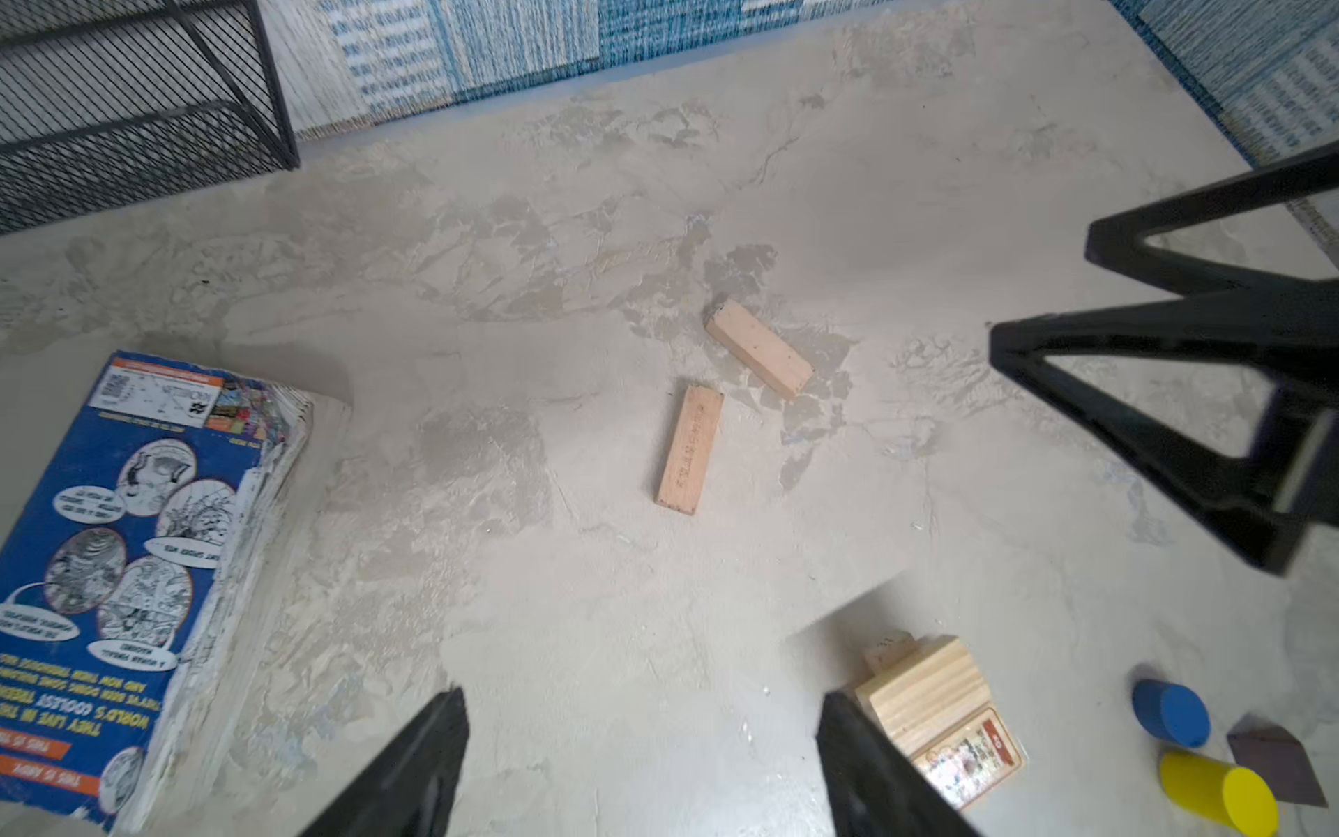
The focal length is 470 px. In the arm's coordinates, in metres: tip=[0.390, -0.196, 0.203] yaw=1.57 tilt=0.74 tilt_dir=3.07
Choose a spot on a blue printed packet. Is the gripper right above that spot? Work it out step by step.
Blue printed packet: pixel (138, 566)
Going straight down, the gripper lands at: (617, 589)
Offset right in the picture ~ -0.240 m
Offset up in the picture ~ 0.014 m
Picture right, in the arm's axes = (cos(yaw), sin(yaw)) = (cos(1.57), sin(1.57)) = (0.001, 1.000)
Picture up, in the arm's axes = (-sin(yaw), cos(yaw)) = (-1.000, 0.001)
Move = offset right * picture right + offset up * picture up = -0.240 * (0.001, 1.000) + 0.014 * (-1.000, 0.001) = (-0.014, -0.240) m
Goal = tip + move = (0.390, -0.196) + (-0.014, -0.240) = (0.376, -0.436) m
Distance to move = sqrt((-0.014)**2 + (-0.240)**2) = 0.240 m
Lined up (within 0.02 m)? 0.240 >= 0.02, so no
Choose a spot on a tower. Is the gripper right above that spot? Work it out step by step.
Tower: pixel (925, 689)
Going straight down, the gripper lands at: (617, 589)
Offset right in the picture ~ 0.155 m
Offset up in the picture ~ -0.042 m
Picture right, in the arm's axes = (cos(yaw), sin(yaw)) = (cos(1.57), sin(1.57)) = (0.001, 1.000)
Picture up, in the arm's axes = (-sin(yaw), cos(yaw)) = (-1.000, 0.001)
Move = offset right * picture right + offset up * picture up = 0.155 * (0.001, 1.000) + (-0.042) * (-1.000, 0.001) = (0.042, 0.155) m
Goal = tip + move = (0.390, -0.196) + (0.042, 0.155) = (0.432, -0.041) m
Distance to move = sqrt(0.042**2 + 0.155**2) = 0.161 m
Lined up (within 0.02 m)? 0.161 >= 0.02, so no
